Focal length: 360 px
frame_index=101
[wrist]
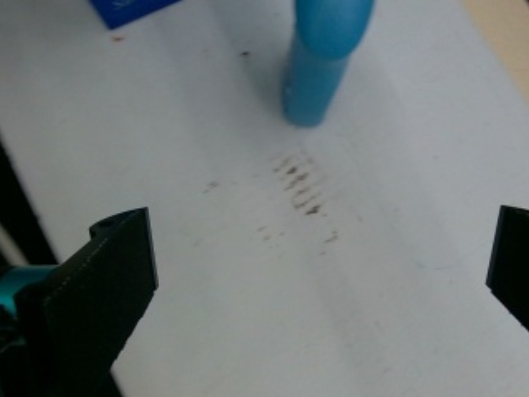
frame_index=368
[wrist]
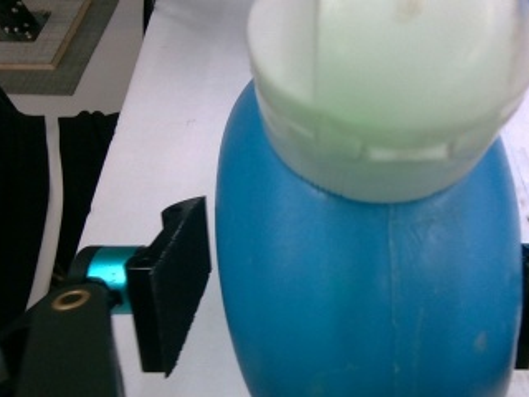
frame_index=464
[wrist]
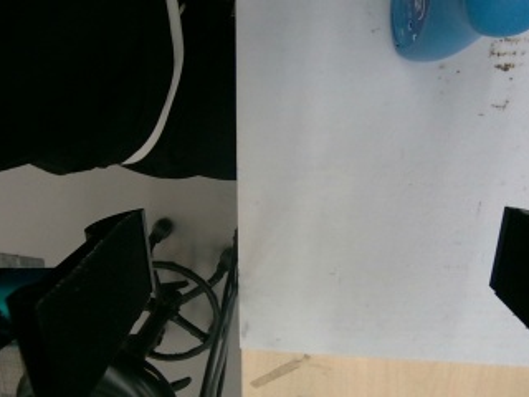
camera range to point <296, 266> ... 38 cm
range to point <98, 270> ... 8 cm
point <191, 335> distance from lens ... 119 cm
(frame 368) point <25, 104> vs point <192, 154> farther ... Point <25, 104>
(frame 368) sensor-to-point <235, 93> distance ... 30 cm
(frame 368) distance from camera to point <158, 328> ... 8 cm
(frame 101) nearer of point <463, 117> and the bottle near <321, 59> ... The bottle near <321, 59>
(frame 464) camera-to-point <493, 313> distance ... 37 cm
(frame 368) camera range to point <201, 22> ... 35 cm
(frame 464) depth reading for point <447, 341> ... 38 cm
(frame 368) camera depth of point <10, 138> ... 37 cm
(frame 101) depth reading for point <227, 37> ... 38 cm
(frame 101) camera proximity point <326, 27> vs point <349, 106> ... Point <326, 27>
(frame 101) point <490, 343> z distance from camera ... 34 cm
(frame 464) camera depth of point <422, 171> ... 34 cm
